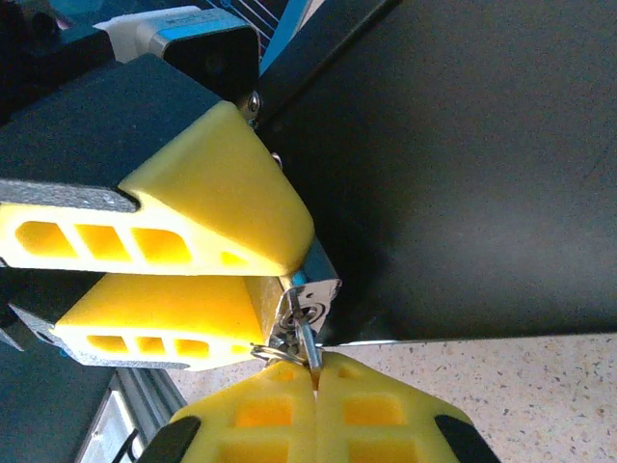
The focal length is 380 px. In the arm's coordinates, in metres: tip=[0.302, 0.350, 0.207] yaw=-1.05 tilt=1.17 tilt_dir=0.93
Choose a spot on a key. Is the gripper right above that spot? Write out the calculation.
Key: at (309, 347)
Where the gripper would land: (545, 422)
Error right in the picture ≈ 0.006 m (as if seen from straight overhead; perspective puts the point's pixel left of the landing spot)
Error up in the picture ≈ 0.003 m
Picture right, in the arm's axes = (cos(yaw), sin(yaw)) = (cos(-1.05), sin(-1.05)) = (0.498, -0.867)
Picture up, in the arm's axes = (-sin(yaw), cos(yaw)) = (0.867, 0.498)
Move = error right * picture right + error up * picture up = 0.006 * (0.498, -0.867) + 0.003 * (0.867, 0.498) = (0.006, -0.004) m
Target = tip + move = (0.302, 0.350) + (0.006, -0.004) = (0.308, 0.346) m
Distance to move = sqrt(0.006^2 + (-0.004)^2) = 0.007 m
Lined up (within 0.02 m)? 0.007 < 0.02, so yes
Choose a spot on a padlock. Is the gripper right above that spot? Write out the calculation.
Padlock: at (307, 305)
Where the gripper would land: (545, 422)
Error right in the picture ≈ 0.007 m (as if seen from straight overhead; perspective puts the point's pixel left of the landing spot)
Error up in the picture ≈ 0.013 m
Picture right, in the arm's axes = (cos(yaw), sin(yaw)) = (cos(-1.05), sin(-1.05)) = (0.498, -0.867)
Picture up, in the arm's axes = (-sin(yaw), cos(yaw)) = (0.867, 0.498)
Move = error right * picture right + error up * picture up = 0.007 * (0.498, -0.867) + 0.013 * (0.867, 0.498) = (0.015, 0.000) m
Target = tip + move = (0.302, 0.350) + (0.015, 0.000) = (0.317, 0.350) m
Distance to move = sqrt(0.015^2 + 0.000^2) = 0.015 m
Lined up (within 0.02 m)? 0.015 < 0.02, so yes
